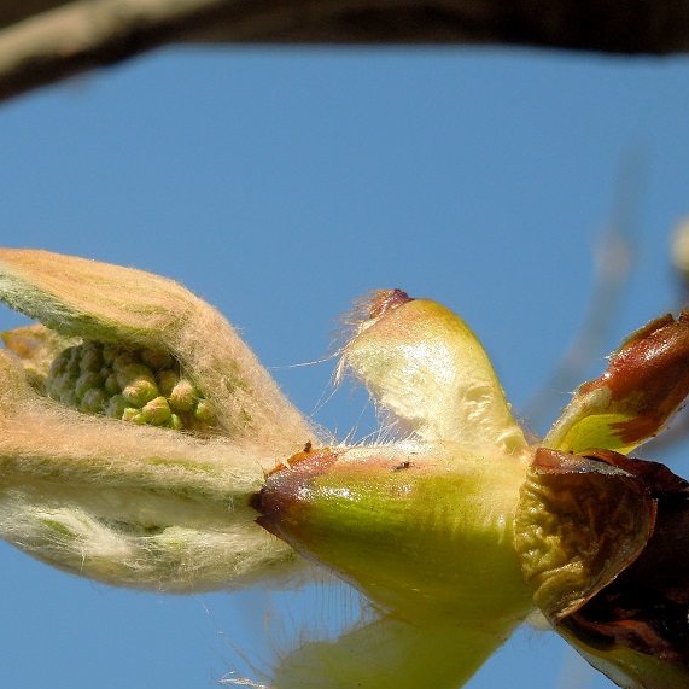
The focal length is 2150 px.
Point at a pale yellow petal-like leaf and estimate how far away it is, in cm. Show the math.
Pixel: (431, 375)
Opposite edges: (369, 317), (518, 450)
Apparent size = sqrt((518 - 369)^2 + (450 - 317)^2) = 200 px
Real size: about 1.3 cm
Distance from the camera = focal length * real size / apparent size = 2150 * 1.3 / 200 = 14.0 cm
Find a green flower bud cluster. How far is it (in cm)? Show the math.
Pixel: (127, 386)
Opposite edges: (50, 366), (214, 414)
Apparent size = sqrt((214 - 50)^2 + (414 - 366)^2) = 171 px
Real size: about 1.1 cm
Distance from the camera = focal length * real size / apparent size = 2150 * 1.1 / 171 = 13.8 cm
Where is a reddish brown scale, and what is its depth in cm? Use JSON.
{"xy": [658, 371], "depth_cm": 12.9}
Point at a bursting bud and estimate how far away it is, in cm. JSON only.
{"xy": [208, 467], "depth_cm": 13.2}
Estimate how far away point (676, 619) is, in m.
0.124
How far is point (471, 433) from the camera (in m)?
0.133
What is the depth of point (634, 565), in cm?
12.3
